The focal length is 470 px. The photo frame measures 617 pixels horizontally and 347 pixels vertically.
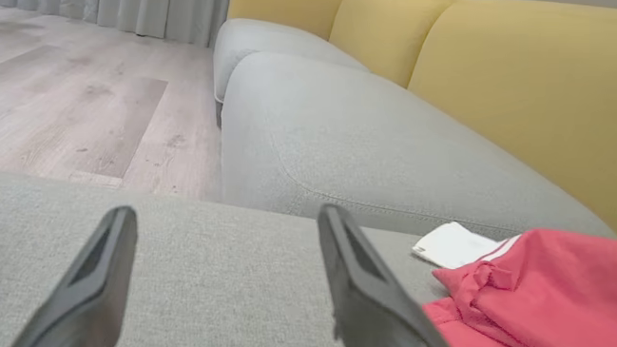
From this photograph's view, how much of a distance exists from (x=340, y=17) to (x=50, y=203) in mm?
2507

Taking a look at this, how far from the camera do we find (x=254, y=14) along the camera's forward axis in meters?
2.76

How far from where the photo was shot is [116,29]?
10.810ft

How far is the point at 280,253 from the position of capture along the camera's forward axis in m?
0.36

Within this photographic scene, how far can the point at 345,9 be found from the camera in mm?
2610

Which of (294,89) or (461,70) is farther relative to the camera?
(461,70)

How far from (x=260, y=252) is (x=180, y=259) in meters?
0.07

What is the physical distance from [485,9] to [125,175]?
1.12 metres

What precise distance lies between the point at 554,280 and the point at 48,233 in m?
0.36

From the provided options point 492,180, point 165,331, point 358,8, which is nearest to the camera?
point 165,331

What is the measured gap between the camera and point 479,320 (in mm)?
325

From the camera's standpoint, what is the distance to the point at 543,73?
3.648 ft

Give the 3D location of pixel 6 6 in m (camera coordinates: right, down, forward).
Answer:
(-2.239, -1.264, 3.136)

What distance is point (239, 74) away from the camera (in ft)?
4.57

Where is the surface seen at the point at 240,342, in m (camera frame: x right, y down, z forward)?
(-0.038, 0.094, 0.254)

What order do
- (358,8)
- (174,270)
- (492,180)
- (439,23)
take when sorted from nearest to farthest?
1. (174,270)
2. (492,180)
3. (439,23)
4. (358,8)

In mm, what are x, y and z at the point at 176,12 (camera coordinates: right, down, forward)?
(-1000, -1227, 3439)

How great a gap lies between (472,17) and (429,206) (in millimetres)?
978

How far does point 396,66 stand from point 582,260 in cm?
154.6

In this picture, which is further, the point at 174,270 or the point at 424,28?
the point at 424,28

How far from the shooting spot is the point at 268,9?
2747 millimetres

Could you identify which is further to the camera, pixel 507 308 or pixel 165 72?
pixel 165 72

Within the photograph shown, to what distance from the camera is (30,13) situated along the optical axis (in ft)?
10.12
